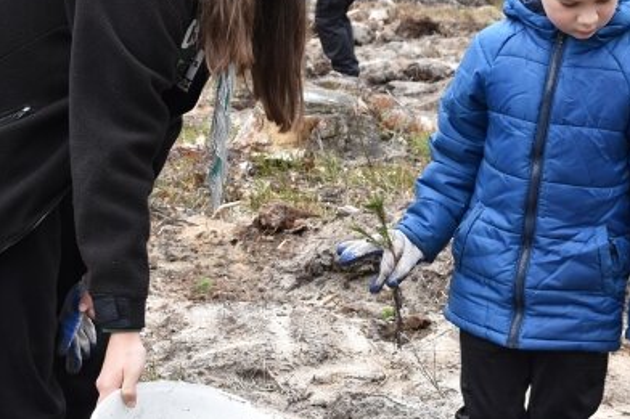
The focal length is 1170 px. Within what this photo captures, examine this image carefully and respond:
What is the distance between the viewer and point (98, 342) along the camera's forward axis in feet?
8.07

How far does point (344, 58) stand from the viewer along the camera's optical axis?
24.9ft

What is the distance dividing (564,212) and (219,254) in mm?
2428

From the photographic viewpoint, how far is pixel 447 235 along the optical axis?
7.87 feet

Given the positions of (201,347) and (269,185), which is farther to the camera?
(269,185)

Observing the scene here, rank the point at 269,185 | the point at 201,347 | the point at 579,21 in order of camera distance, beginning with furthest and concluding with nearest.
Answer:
the point at 269,185 → the point at 201,347 → the point at 579,21

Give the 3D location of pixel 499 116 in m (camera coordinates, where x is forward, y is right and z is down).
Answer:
(2.30, 0.36, -0.18)

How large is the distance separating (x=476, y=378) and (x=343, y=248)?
49 cm

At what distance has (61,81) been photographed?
1.97m

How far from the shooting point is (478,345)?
7.60 feet

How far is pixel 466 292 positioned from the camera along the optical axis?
231 centimetres

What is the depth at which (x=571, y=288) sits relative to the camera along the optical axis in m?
2.22

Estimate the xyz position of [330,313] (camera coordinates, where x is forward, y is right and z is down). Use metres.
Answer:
(3.92, 0.05, 0.35)

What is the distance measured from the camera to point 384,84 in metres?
8.07

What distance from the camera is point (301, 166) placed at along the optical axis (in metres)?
5.60

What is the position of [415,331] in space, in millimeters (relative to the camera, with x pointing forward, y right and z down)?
(3788, 325, 393)

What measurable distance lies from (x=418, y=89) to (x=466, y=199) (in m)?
5.48

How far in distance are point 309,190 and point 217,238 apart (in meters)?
0.74

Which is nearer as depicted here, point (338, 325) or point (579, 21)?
point (579, 21)

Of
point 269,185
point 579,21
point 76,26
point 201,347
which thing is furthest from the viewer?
point 269,185

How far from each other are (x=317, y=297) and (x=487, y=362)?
1793 millimetres

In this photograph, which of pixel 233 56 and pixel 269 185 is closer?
pixel 233 56

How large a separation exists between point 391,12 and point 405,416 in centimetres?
830
